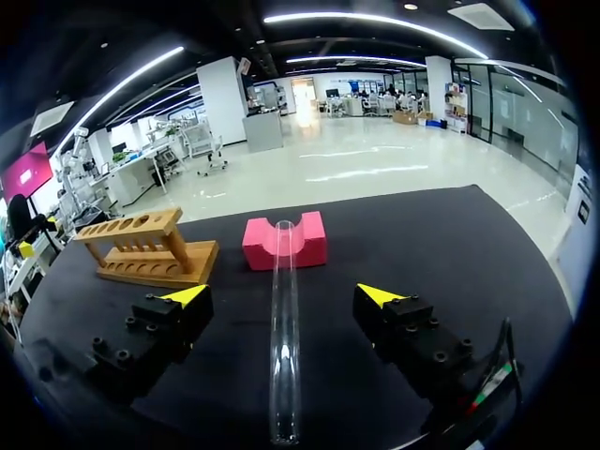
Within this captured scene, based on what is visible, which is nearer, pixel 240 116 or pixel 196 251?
pixel 196 251

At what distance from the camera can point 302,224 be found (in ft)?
0.655

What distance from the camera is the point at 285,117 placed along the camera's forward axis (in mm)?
5478

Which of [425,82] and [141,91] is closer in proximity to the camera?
[141,91]

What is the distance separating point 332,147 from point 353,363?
11.538ft

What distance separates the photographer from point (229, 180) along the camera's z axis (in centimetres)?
270.8

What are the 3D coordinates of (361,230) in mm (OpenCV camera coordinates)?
(90, 15, 233)

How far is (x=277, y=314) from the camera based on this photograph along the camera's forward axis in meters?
0.157

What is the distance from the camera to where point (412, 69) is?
431.5 cm

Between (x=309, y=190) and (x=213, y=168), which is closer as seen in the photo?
(x=309, y=190)

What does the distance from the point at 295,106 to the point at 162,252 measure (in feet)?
21.160

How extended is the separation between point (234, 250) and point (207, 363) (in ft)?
0.462

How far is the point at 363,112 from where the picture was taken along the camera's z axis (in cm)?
548.6

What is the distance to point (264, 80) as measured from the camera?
5225mm

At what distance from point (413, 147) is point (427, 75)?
413.4cm

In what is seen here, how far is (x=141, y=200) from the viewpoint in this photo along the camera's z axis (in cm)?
287.7

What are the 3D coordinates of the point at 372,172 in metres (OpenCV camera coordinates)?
(1.082, -0.592, 2.335)

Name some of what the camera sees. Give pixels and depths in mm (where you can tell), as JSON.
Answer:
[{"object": "clear glass tube", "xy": [283, 328]}, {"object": "grooved holder", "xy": [258, 246], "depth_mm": 184}]
